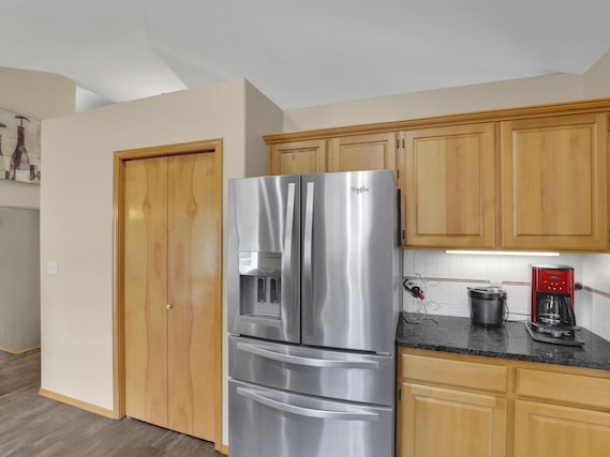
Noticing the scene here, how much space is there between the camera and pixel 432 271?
7.98 ft

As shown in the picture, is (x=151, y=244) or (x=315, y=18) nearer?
(x=315, y=18)

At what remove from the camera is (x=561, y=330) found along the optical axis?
1.85 meters

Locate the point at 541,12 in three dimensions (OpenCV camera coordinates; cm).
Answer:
(117, -107, 168)

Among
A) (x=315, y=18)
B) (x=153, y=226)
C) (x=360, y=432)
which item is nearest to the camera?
(x=360, y=432)

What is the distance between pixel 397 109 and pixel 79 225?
2.82 metres

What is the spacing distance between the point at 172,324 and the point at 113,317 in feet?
1.82

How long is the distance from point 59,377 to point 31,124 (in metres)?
4.31

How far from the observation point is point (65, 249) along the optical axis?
9.16 ft

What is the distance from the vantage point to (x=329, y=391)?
174 centimetres

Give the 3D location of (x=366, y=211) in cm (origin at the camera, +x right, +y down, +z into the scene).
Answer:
(31, -9, 170)

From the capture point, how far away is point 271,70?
295 centimetres

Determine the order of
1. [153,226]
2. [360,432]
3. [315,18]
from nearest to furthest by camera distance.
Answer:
[360,432]
[315,18]
[153,226]

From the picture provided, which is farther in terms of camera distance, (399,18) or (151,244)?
(151,244)

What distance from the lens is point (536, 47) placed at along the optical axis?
2.01 m

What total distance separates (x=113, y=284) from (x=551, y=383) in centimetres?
289

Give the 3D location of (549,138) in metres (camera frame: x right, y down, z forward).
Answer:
(1.36, -0.50, 1.90)

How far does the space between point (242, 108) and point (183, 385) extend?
6.68 feet

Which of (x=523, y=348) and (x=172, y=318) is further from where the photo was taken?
(x=172, y=318)

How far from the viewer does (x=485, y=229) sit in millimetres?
1996

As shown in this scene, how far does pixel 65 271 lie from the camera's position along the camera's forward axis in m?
2.79

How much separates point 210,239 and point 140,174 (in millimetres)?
830

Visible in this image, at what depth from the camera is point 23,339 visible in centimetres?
491
